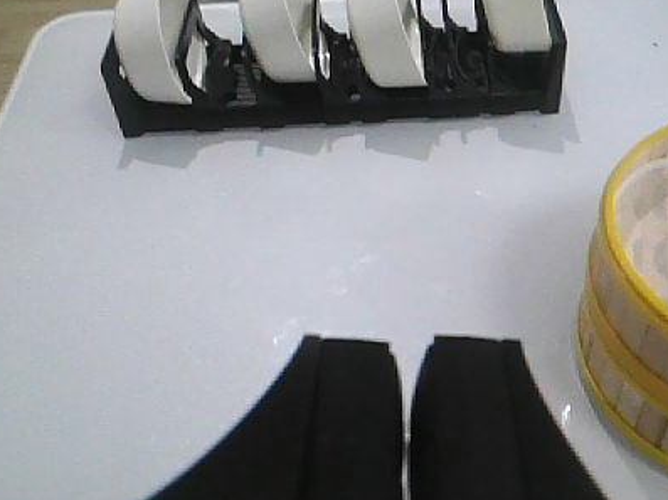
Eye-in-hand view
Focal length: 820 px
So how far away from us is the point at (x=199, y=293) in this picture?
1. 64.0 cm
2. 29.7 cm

1

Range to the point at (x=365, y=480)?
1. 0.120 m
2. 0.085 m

2

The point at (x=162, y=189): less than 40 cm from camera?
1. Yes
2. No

2

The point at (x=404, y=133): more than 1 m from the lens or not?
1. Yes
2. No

2

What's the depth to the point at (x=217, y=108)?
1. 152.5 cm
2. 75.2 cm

2

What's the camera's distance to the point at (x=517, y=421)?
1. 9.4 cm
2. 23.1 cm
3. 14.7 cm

1

